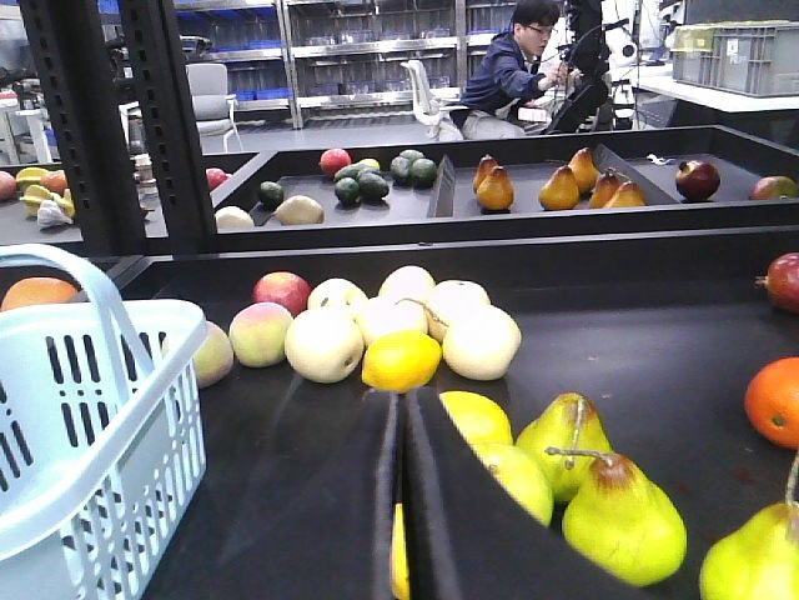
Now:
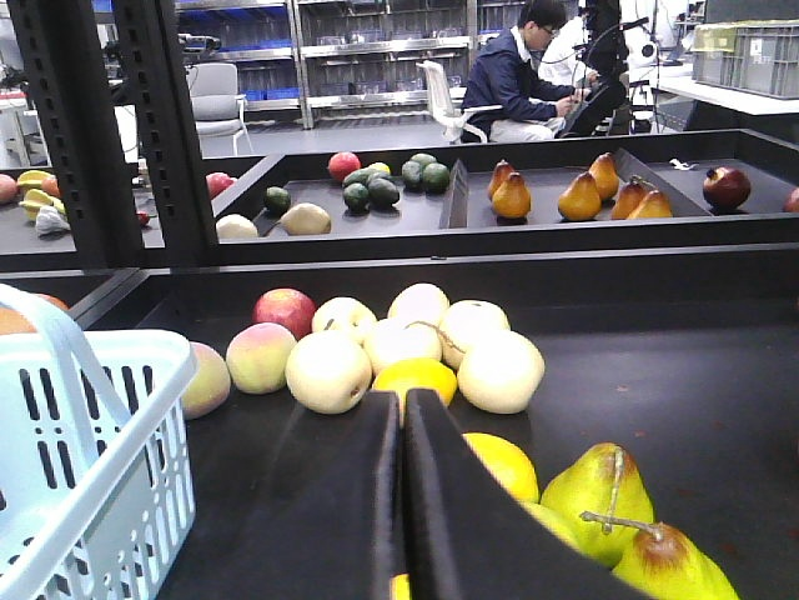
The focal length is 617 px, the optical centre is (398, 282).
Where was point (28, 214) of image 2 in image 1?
[28, 209]
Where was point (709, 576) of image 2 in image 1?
[653, 495]
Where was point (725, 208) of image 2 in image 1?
[696, 197]
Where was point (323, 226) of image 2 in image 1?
[317, 217]
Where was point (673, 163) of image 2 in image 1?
[650, 157]
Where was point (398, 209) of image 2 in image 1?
[388, 202]
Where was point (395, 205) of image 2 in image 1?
[384, 198]
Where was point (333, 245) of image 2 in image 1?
[326, 233]
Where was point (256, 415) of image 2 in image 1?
[258, 385]
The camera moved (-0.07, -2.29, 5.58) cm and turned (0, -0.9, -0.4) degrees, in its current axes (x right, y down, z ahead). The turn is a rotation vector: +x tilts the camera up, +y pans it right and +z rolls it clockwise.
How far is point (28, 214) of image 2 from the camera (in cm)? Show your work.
In image 1: (28, 209)
Lens distortion: small
With the camera's turn undone = (28, 209) rotated by (0, 0.9, 0.4) degrees = (42, 207)
Shift in x = 42 - 28 = 14 px
Pixels from centre = 42 - 398 = -356 px
Depth = (focal length * move right - pixels from centre * move ahead) / shift = (617 * (-0.07) - (-356) * 5.58) / 14 = (-43.19 - (-1986.48)) / 14 = 1943.29 / 14 = 138.8 cm
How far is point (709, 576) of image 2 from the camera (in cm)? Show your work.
In image 1: (653, 495)
Lens distortion: small
With the camera's turn undone = (653, 495) rotated by (0, 0.9, 0.4) degrees = (663, 498)
Shift in y = 498 - 576 = -78 px
Pixels from centre = 498 - 282 = 216 px
Depth = (focal length * move down - pixels from centre * move ahead) / shift = (617 * (-2.29) - 216 * 5.58) / (-78) = (-1412.93 - 1205.28) / (-78) = -2618.21 / (-78) = 33.6 cm
